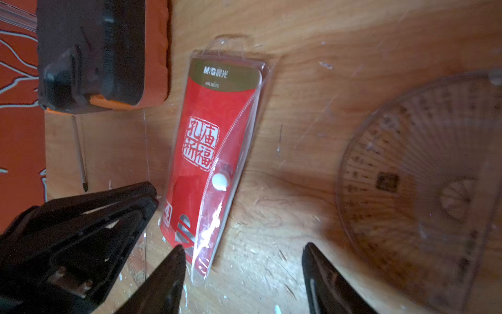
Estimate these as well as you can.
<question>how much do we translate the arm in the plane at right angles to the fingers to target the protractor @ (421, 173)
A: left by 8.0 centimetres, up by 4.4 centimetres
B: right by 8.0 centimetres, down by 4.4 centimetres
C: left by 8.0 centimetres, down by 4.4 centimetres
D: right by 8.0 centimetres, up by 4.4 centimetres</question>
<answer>D</answer>
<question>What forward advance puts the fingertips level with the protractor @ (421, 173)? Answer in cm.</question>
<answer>0.6 centimetres</answer>
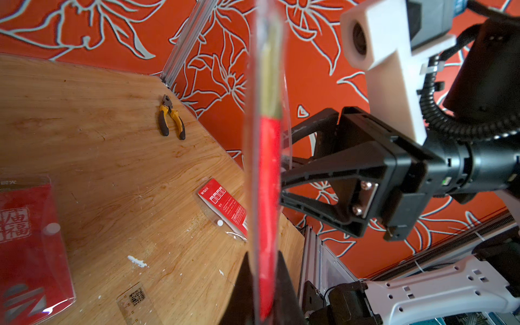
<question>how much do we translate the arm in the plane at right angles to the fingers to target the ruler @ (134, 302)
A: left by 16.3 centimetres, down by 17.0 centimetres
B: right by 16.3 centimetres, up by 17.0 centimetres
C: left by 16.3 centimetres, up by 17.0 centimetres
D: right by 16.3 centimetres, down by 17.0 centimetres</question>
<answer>A</answer>
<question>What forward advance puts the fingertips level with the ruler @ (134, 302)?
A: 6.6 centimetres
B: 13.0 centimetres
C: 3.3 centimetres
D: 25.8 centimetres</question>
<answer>A</answer>
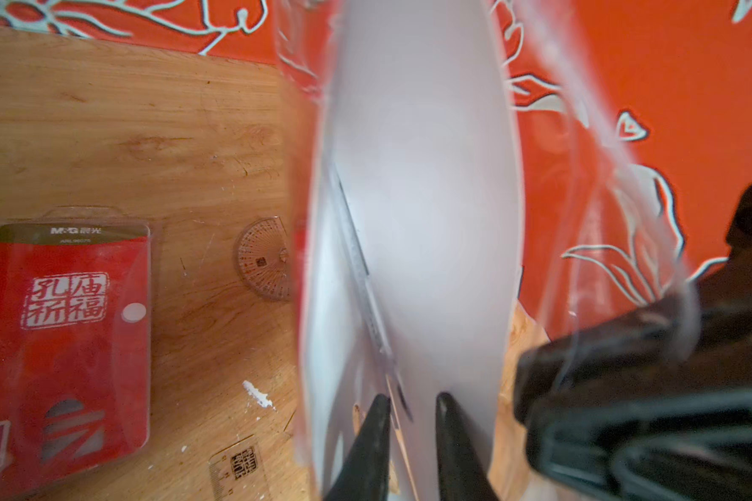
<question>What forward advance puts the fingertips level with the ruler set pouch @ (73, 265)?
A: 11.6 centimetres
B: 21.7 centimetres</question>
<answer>A</answer>
